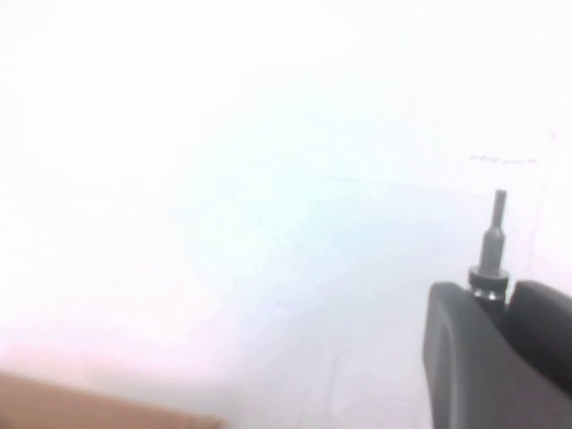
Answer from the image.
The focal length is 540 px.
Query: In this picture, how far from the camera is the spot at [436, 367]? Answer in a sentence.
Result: In this image, the depth of the spot at [436, 367] is roughly 11 centimeters.
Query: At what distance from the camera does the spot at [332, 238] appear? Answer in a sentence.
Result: The depth of the spot at [332, 238] is 32 centimeters.
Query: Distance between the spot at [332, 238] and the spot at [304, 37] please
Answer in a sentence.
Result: Going straight from the spot at [332, 238] to the spot at [304, 37] covers 12 centimeters.
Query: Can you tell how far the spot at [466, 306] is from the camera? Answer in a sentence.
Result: The spot at [466, 306] is at a depth of 10 centimeters.
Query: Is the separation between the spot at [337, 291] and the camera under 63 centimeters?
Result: yes
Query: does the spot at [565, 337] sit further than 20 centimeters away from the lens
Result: no
